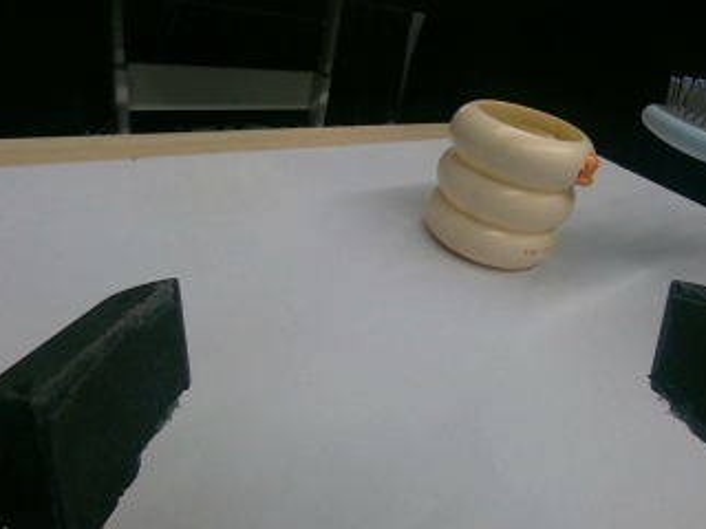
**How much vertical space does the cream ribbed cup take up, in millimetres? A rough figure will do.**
Roughly 100 millimeters

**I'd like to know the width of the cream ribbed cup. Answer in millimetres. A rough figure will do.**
Roughly 95 millimeters

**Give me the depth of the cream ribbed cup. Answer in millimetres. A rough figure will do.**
Roughly 309 millimeters

